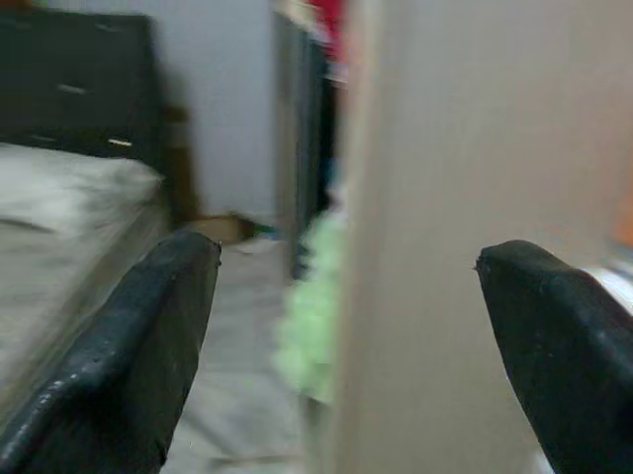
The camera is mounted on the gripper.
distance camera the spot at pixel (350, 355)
The spot at pixel (350, 355) appears at a camera distance of 40.6cm.
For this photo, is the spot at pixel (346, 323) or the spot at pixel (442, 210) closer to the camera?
From the camera's viewpoint, the closer of the spot at pixel (346, 323) and the spot at pixel (442, 210) is the spot at pixel (442, 210).
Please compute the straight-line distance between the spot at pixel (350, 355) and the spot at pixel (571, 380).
The 3D distance between the spot at pixel (350, 355) and the spot at pixel (571, 380) comes to 35.4cm.
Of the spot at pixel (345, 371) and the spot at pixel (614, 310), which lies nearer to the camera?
Out of the spot at pixel (345, 371) and the spot at pixel (614, 310), closest to the camera is the spot at pixel (614, 310).
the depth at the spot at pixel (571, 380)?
Relative to the camera, the spot at pixel (571, 380) sits at a depth of 6.7cm.
